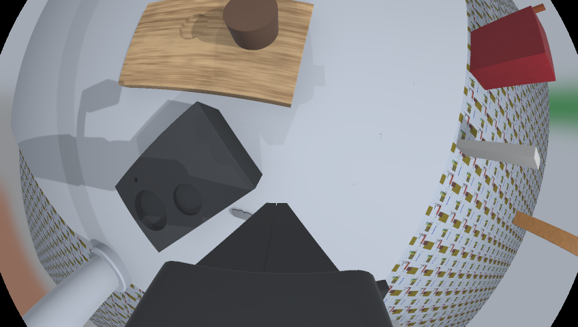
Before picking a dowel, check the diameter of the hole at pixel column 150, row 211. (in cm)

4cm.

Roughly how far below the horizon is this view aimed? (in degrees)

82 deg.

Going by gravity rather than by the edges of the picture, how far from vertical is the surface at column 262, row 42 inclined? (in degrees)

0 deg.

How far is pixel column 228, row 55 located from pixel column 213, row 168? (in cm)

10cm.

